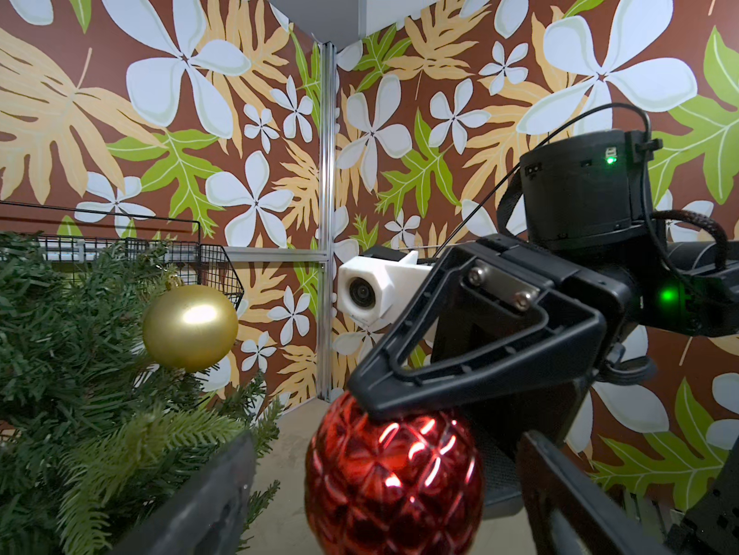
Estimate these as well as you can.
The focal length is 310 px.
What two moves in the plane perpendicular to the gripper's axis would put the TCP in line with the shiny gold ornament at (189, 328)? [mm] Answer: left 130 millimetres, down 33 millimetres
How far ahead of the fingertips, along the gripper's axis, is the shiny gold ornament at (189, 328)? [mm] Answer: 104 millimetres
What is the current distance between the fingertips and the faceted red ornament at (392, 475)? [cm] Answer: 1.6 centimetres
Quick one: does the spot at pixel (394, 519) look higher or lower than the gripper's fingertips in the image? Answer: lower
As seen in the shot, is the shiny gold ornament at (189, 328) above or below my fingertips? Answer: above
